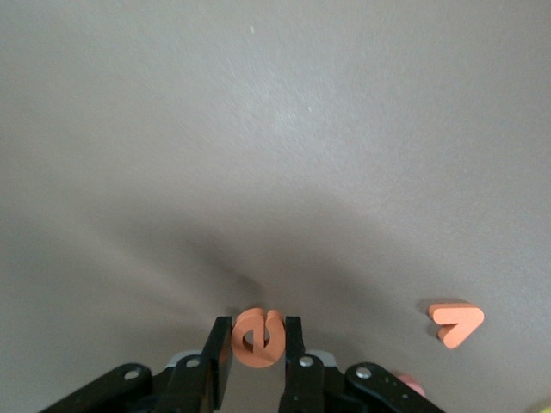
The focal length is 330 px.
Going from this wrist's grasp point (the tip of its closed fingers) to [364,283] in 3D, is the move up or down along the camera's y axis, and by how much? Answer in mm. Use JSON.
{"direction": "up", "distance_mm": 24}

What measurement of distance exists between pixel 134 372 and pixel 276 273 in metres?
0.084

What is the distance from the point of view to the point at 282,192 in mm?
172

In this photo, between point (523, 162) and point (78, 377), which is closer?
point (523, 162)

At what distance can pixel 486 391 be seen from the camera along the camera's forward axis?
178 mm

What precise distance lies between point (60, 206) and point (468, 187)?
214mm

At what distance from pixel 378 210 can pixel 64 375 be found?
0.646ft

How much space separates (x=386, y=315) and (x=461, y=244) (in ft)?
0.176

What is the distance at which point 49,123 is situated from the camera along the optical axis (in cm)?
17.4

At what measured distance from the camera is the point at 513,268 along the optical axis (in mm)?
171

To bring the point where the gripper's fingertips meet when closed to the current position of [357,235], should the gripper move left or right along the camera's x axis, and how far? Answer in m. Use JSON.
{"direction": "right", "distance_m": 0.051}

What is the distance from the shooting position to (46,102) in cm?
17.3

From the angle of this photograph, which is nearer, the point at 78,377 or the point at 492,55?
the point at 492,55

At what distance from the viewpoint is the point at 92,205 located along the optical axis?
177 mm

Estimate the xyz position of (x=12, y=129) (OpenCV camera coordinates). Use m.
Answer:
(-0.141, -0.043, 0.175)

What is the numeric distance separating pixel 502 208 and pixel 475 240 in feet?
0.068

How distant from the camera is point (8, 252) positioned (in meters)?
0.182

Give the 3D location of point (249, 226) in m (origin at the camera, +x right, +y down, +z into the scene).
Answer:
(-0.015, 0.009, 0.175)

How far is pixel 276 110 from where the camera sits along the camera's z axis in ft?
0.552

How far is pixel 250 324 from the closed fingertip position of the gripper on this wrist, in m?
0.019

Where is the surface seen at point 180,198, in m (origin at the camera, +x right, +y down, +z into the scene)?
(-0.051, -0.006, 0.175)

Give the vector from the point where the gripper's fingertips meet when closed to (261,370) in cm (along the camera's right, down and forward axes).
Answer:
(0.1, 2.6, 1.8)

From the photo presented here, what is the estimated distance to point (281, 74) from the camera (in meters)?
0.166

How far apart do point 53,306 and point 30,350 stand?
0.030 m
